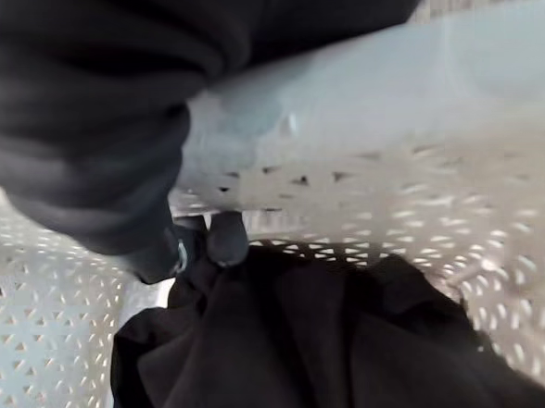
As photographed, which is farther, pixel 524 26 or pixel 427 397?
pixel 427 397

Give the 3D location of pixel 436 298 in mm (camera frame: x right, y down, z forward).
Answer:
(72, 42, 126)

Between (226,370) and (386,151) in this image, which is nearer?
(386,151)

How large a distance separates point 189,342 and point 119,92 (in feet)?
0.350

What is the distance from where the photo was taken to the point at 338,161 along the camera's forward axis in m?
0.071

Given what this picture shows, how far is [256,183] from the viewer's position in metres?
0.084

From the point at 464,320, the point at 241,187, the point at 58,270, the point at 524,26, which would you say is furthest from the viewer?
the point at 58,270

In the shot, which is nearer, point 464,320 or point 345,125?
point 345,125

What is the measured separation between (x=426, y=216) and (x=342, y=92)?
0.201 feet

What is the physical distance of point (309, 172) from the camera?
0.251 ft

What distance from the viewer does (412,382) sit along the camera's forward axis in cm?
9.8

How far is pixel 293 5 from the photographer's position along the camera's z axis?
46 millimetres

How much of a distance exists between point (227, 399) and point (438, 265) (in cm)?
11.5

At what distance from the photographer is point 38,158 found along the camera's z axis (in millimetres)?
44

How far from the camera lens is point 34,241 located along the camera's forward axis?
0.568 ft

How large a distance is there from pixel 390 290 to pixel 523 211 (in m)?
0.060

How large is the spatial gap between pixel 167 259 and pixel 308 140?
0.054 meters

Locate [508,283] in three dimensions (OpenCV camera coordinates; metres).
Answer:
(0.102, 0.035, 0.125)

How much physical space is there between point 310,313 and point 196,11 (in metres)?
0.117

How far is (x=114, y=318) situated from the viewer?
0.744ft

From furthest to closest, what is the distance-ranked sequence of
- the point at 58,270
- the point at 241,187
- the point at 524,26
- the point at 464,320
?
the point at 58,270
the point at 464,320
the point at 241,187
the point at 524,26

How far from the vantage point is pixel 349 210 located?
0.318 ft

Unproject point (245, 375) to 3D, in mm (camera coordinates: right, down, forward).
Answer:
(-10, 64, 102)
